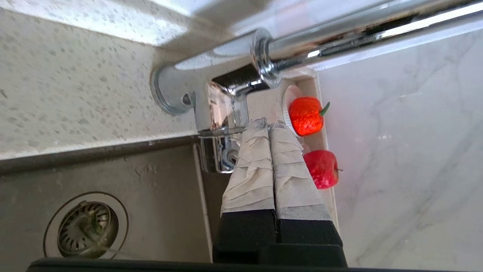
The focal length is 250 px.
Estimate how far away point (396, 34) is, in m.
0.145
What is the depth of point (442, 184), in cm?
44.1
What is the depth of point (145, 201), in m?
0.440
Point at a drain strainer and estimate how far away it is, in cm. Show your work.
Location: (86, 231)
Opposite edges: (49, 223), (127, 226)
Apparent size = sqrt((127 - 49)^2 + (226 - 223)^2) = 78 px
True size ≈ 11.0 cm
Distance from the camera = focal length * true size / apparent size = 250 * 11.0 / 78 = 35.3 cm
